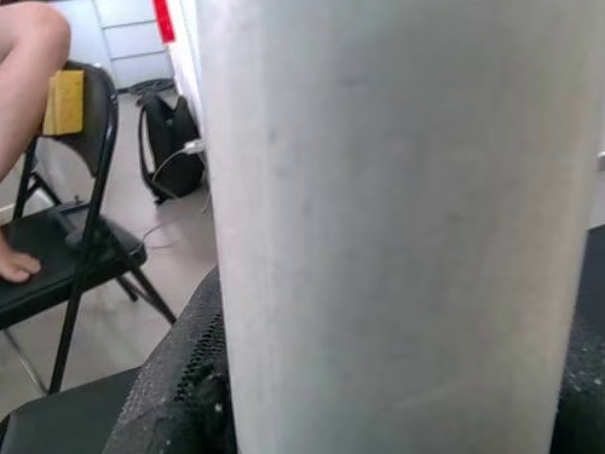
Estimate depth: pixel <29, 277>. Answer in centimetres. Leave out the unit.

99.3

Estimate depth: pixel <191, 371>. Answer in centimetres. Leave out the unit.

6.6

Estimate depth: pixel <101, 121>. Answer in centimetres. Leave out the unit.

93.5

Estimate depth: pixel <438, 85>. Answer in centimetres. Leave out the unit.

4.5

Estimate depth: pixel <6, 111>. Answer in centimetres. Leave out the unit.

97.8

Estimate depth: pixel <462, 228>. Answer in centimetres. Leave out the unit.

5.1

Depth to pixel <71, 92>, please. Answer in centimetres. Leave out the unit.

98.4

